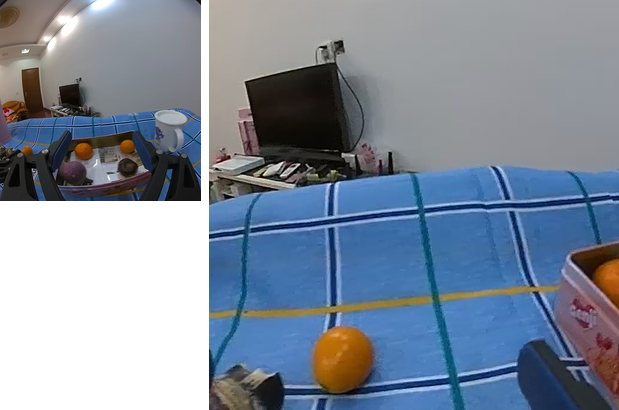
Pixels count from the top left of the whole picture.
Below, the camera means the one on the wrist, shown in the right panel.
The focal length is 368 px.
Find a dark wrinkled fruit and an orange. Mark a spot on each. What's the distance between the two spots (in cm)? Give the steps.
Dark wrinkled fruit: pixel (239, 403), depth ≈ 16.6 cm
Orange: pixel (343, 359), depth ≈ 19.7 cm
Offset across the image ≈ 5.4 cm
Depth offset = 19.7 - 16.6 = 3.1 cm
Total distance = sqrt(offset across the image^2 + depth offset^2) = sqrt(5.4^2 + 3.1^2) = 6.2 cm
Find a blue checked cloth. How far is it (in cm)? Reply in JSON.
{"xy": [375, 261], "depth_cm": 29.4}
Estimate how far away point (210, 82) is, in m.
2.622
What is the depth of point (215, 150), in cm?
299.3
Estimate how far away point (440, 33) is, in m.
1.254
